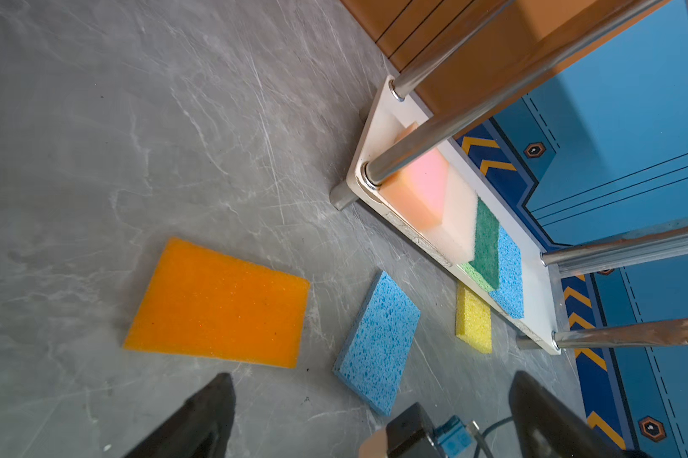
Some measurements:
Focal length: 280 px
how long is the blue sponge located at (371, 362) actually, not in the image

4.6 inches

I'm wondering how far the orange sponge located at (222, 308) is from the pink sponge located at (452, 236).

9.2 inches

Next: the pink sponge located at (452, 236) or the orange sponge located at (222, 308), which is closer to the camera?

The orange sponge

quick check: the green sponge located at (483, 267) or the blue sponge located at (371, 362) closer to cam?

The blue sponge

